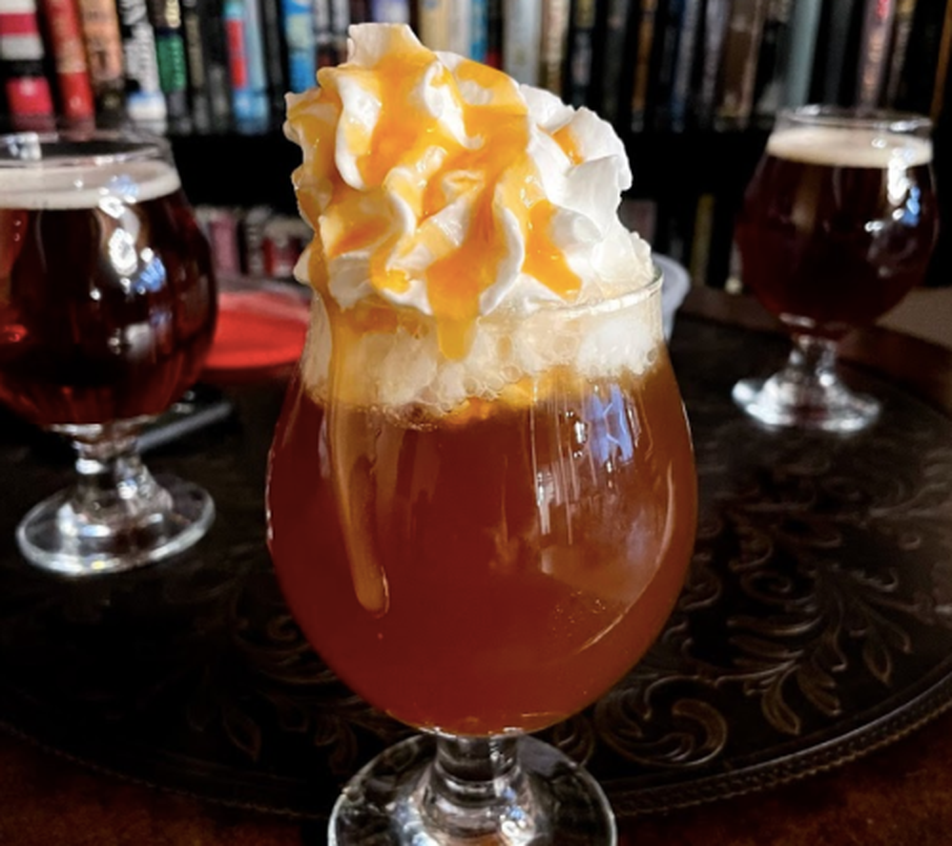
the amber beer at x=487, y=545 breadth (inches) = 3.4
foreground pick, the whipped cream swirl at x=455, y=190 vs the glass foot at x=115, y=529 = whipped cream swirl
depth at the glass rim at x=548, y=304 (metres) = 0.311
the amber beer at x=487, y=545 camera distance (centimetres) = 31.9
